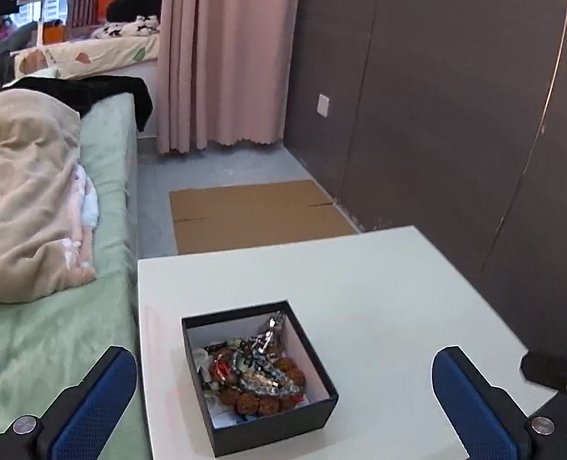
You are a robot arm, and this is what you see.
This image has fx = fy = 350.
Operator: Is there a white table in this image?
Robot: yes
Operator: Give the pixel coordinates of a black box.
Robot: (260,384)
